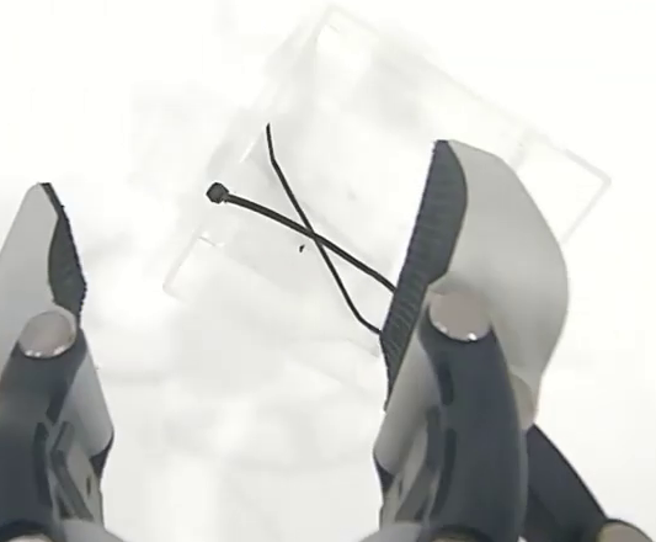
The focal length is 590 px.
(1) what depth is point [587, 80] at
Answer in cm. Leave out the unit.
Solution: 20.1
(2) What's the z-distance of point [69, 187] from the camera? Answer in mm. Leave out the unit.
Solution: 200
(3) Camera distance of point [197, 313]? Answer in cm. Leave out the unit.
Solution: 22.6
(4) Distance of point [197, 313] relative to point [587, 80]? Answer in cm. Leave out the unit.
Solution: 15.9
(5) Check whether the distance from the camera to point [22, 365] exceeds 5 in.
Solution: no
